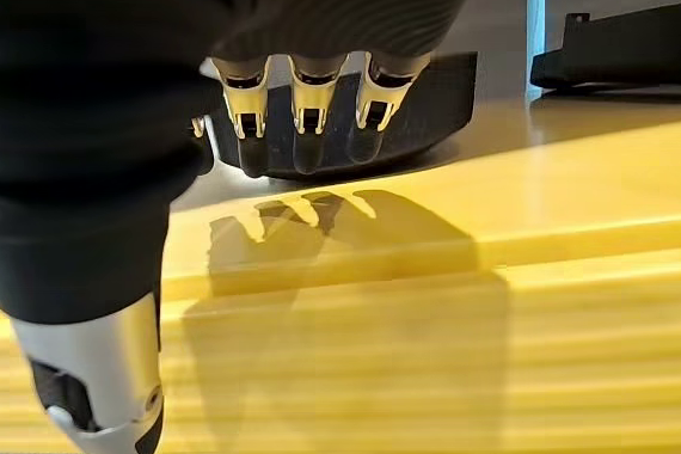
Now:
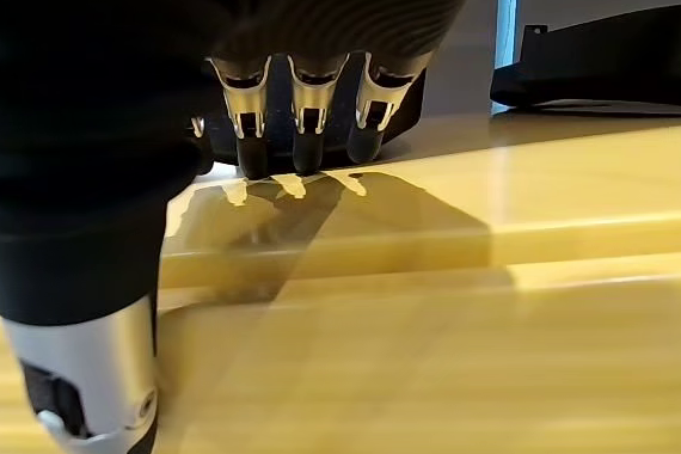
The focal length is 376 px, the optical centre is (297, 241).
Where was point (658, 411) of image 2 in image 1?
out of view
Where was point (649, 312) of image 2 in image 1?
out of view
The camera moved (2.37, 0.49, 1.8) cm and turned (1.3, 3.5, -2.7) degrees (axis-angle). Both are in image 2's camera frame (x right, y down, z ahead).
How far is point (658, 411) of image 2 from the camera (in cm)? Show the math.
In image 1: out of view, so can't triangulate
Estimated depth ~ 6.8 cm
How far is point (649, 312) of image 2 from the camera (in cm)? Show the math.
In image 1: out of view, so can't triangulate
Estimated depth ~ 6.7 cm
